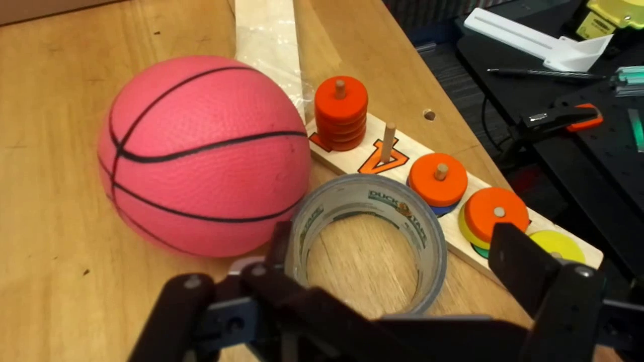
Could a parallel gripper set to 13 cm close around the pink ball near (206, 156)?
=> yes
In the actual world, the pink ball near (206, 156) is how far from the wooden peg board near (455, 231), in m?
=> 0.165
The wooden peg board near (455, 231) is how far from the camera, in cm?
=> 24.3
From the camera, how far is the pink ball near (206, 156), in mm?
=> 166
